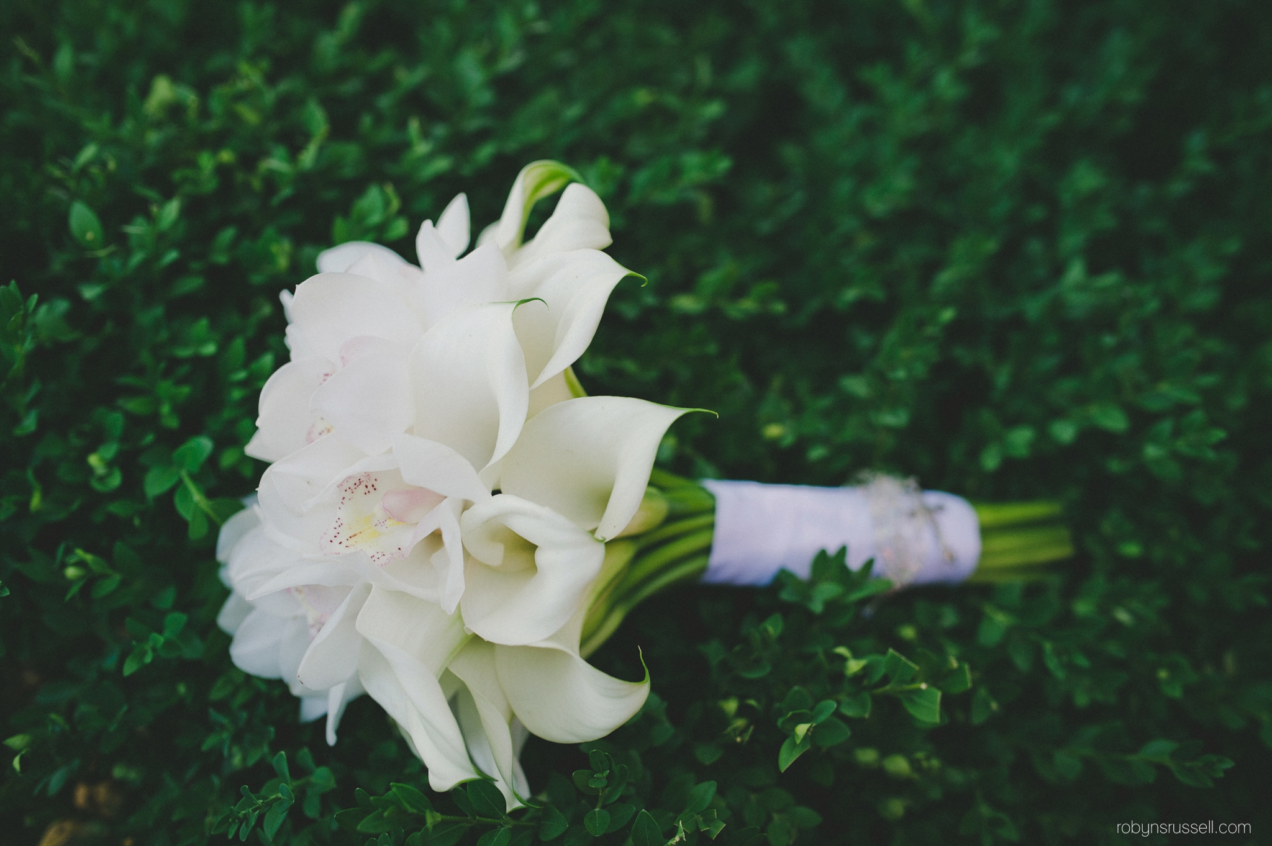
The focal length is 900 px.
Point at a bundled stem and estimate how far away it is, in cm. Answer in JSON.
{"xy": [695, 530], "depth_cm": 39.5}
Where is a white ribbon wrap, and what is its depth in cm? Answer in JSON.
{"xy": [840, 522], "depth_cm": 43.5}
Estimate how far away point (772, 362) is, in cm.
52.3
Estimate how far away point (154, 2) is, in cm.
48.9
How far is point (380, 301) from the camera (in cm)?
31.7
